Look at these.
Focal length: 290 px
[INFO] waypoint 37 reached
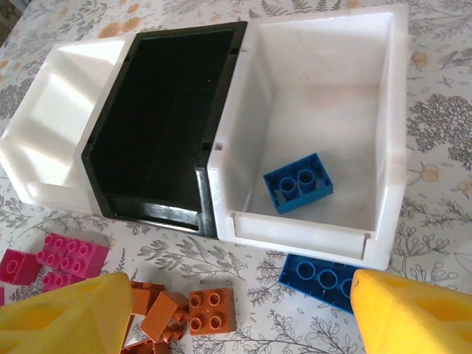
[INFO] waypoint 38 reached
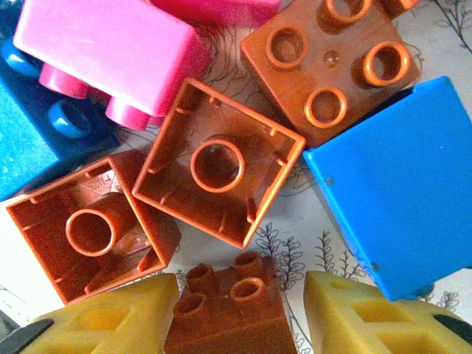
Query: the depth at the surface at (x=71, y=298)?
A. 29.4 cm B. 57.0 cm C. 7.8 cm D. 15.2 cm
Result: C
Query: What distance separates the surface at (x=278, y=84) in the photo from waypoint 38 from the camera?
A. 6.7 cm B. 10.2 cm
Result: A
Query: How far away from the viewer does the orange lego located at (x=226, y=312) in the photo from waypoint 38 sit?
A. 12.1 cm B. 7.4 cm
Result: B
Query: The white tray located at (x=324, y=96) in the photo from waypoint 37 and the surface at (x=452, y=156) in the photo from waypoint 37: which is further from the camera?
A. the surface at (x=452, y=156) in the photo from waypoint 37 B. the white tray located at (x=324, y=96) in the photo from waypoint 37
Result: B
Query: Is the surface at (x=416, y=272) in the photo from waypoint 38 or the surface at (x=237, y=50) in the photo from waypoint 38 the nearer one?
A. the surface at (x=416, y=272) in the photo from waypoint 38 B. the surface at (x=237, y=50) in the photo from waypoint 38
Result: A
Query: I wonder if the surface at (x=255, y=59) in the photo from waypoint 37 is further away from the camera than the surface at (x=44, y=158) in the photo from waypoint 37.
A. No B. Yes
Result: A
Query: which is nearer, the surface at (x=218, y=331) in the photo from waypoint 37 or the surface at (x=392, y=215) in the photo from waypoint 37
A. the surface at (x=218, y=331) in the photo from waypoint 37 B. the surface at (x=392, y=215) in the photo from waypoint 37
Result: B
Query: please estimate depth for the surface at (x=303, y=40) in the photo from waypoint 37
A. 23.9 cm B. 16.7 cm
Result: A
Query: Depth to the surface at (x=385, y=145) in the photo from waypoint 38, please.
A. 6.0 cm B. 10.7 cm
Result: A
